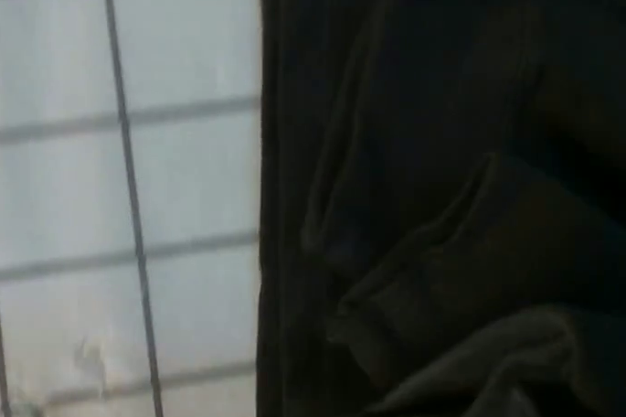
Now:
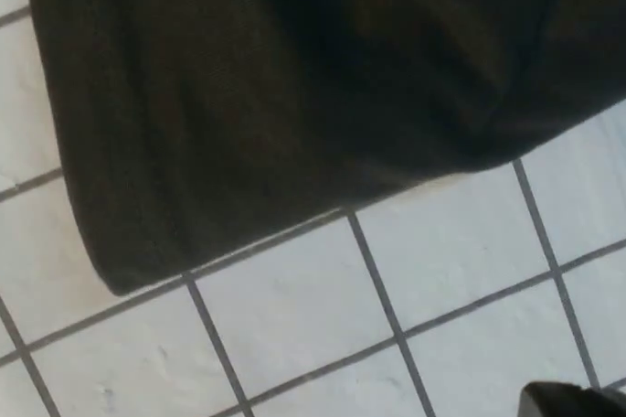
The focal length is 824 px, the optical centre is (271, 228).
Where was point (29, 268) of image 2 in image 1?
[187, 320]
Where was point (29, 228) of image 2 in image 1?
[198, 288]
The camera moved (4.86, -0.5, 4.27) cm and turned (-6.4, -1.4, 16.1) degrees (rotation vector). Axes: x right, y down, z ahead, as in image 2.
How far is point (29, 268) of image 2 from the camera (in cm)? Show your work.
Match in image 1: (187, 320)
Lens distortion: small
Corrected for the turn = (187, 320) rotated by (6.4, 1.4, -16.1) degrees = (223, 245)
Parallax in x = 223 - 29 = 194 px
Pixels from centre = 223 - 271 = -48 px
Depth = (focal length * move right - pixels from centre * move ahead) / parallax = (824 * 4.86 - (-48) * 4.27) / 194 = (4004.64 - (-204.96)) / 194 = 4209.6 / 194 = 21.7 cm
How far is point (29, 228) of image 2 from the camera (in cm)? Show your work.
Match in image 1: (198, 288)
Lens distortion: small
Corrected for the turn = (198, 288) rotated by (6.4, 1.4, -16.1) degrees = (225, 212)
Parallax in x = 225 - 29 = 196 px
Pixels from centre = 225 - 271 = -46 px
Depth = (focal length * move right - pixels from centre * move ahead) / parallax = (824 * 4.86 - (-46) * 4.27) / 196 = (4004.64 - (-196.42)) / 196 = 4201.06 / 196 = 21.4 cm
